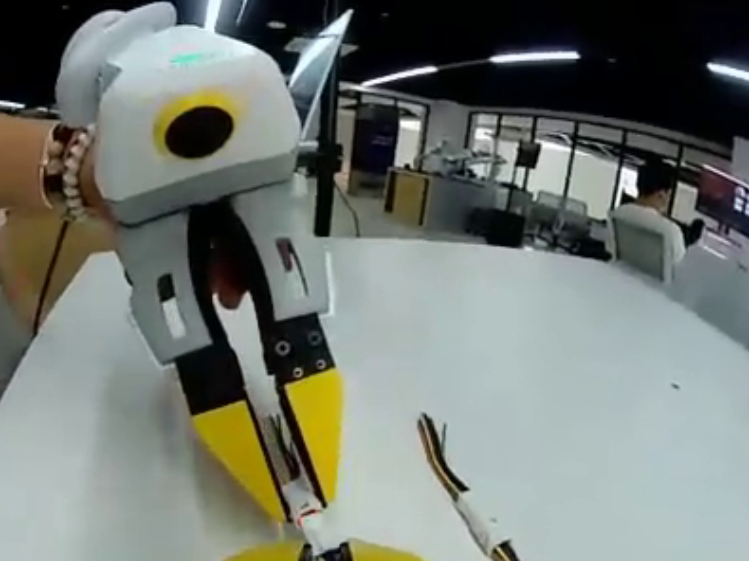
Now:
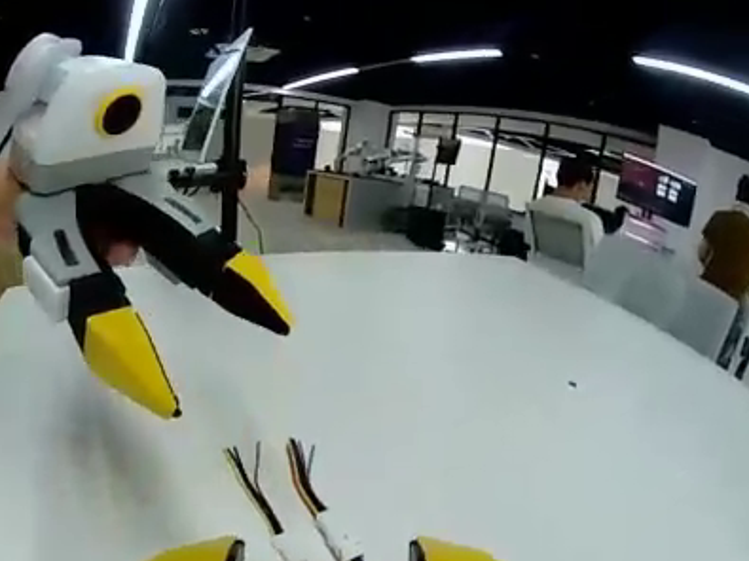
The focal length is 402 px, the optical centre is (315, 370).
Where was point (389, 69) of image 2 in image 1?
[468, 69]
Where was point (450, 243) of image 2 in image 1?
[529, 248]
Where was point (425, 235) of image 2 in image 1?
[504, 239]
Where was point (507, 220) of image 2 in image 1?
[586, 228]
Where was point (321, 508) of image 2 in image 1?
[462, 488]
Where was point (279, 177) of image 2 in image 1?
[359, 173]
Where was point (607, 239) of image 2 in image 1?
[688, 252]
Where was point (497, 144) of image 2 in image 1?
[576, 150]
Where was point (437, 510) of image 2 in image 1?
[570, 498]
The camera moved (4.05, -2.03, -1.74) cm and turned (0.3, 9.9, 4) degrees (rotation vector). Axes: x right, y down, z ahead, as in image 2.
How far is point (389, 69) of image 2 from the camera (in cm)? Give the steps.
In image 1: (468, 69)
Lens distortion: too large to triangulate
Estimated depth: about 446.8 cm
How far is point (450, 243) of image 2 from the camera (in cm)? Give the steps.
In image 1: (529, 248)
Lens distortion: too large to triangulate
Estimated depth: about 456.2 cm
